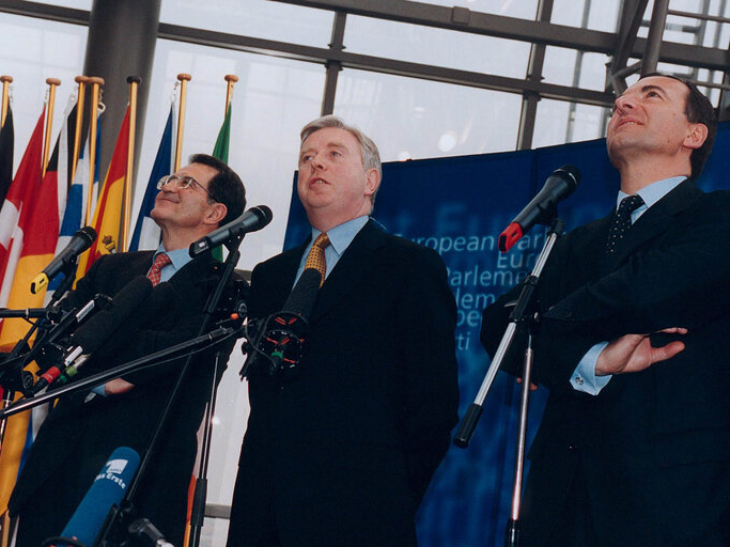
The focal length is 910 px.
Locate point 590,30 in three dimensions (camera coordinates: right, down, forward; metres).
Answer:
(1.79, -1.93, 7.25)

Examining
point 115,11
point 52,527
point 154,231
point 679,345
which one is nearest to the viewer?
point 679,345

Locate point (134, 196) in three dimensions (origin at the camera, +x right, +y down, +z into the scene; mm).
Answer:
(-1678, -563, 6610)

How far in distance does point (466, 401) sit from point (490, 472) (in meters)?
0.30

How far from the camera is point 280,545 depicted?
2.22 metres

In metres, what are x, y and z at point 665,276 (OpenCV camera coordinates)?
(0.62, 0.01, 1.89)

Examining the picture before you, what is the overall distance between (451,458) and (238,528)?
1406 mm

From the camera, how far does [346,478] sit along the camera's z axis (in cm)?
225

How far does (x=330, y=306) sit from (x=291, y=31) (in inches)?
200

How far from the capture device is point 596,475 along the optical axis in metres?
1.91

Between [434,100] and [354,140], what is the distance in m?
4.48

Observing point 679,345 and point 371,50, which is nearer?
point 679,345

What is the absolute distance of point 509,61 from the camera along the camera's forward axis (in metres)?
7.26

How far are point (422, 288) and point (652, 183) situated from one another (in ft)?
2.10

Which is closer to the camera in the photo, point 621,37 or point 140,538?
point 140,538

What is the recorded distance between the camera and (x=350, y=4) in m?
7.05

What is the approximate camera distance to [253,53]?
7041mm

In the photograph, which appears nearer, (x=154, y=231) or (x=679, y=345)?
(x=679, y=345)

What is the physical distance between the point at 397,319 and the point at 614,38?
5.56 m

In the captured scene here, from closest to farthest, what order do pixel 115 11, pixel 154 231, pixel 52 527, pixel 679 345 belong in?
1. pixel 679 345
2. pixel 52 527
3. pixel 154 231
4. pixel 115 11

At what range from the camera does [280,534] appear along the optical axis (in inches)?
86.3

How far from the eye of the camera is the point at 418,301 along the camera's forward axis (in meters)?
2.42

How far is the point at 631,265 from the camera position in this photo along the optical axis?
76.6 inches
